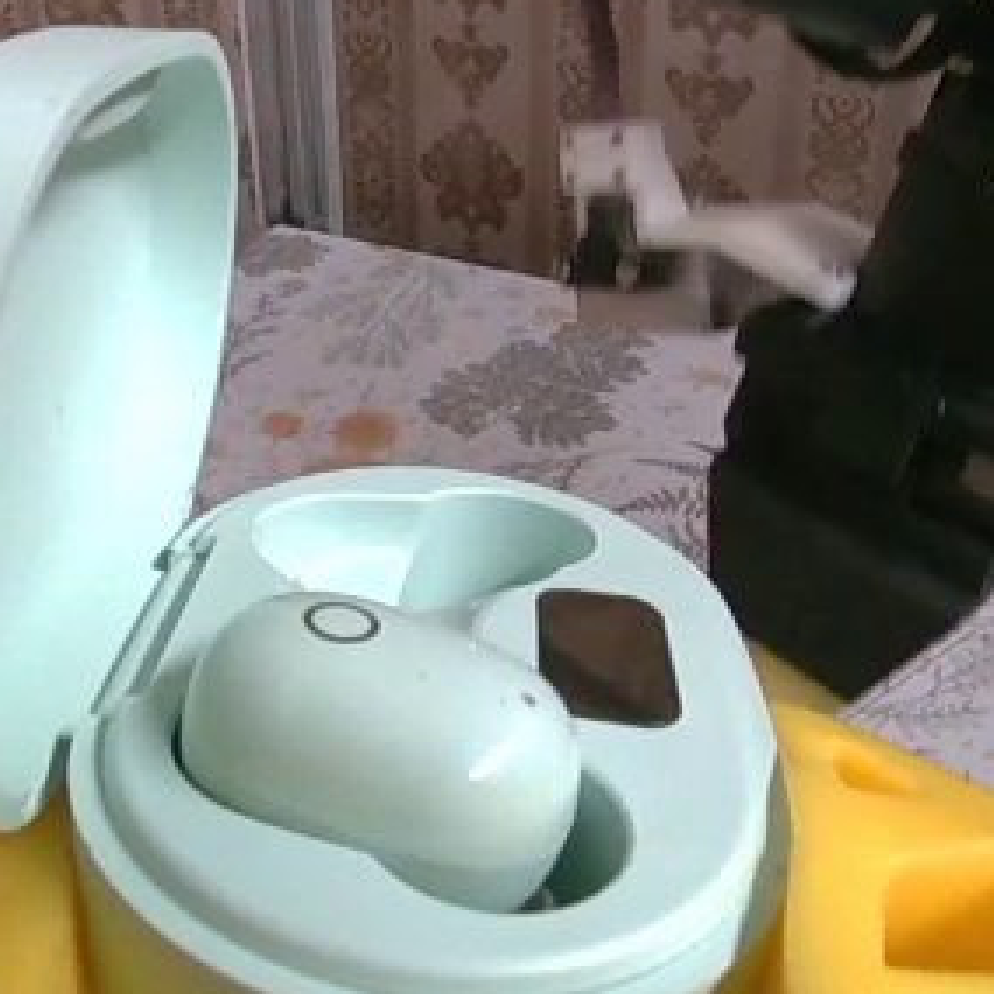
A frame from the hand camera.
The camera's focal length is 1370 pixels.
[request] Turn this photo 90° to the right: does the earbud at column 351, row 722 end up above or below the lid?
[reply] below
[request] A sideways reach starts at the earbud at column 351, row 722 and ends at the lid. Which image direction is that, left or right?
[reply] left
